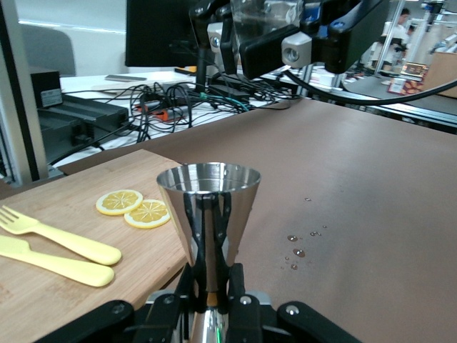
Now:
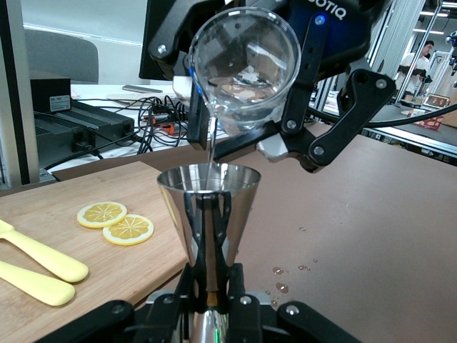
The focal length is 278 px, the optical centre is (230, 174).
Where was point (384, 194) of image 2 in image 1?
[376, 161]
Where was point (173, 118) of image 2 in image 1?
[166, 104]
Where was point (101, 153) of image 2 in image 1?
[102, 145]
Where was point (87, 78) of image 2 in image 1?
[64, 70]
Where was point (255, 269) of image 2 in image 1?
[271, 238]
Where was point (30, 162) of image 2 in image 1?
[38, 158]
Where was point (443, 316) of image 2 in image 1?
[442, 262]
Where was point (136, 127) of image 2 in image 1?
[130, 116]
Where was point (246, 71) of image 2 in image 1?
moved
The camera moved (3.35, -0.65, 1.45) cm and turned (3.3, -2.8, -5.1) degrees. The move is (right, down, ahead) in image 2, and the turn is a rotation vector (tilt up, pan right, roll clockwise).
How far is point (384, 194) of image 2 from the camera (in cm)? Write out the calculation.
Same point in image 1: (376, 161)
Lens distortion: small
Corrected for the turn = (376, 161) rotated by (-3.3, 2.8, 5.1) degrees = (394, 191)
Parallax in x = 394 - 384 = 10 px
Pixels from centre = 394 - 230 = 164 px
Depth = (focal length * move right - pixels from centre * move ahead) / parallax = (278 * 3.35 - 164 * 1.45) / 10 = (931.3 - 237.8) / 10 = 693.5 / 10 = 69.3 cm
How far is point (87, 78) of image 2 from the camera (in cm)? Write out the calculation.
Same point in image 1: (64, 70)
Lens distortion: small
Corrected for the turn = (64, 70) rotated by (-3.3, 2.8, 5.1) degrees = (94, 77)
Parallax in x = 94 - 87 = 7 px, too small to triangulate
Estimated depth ≈ 184.9 cm
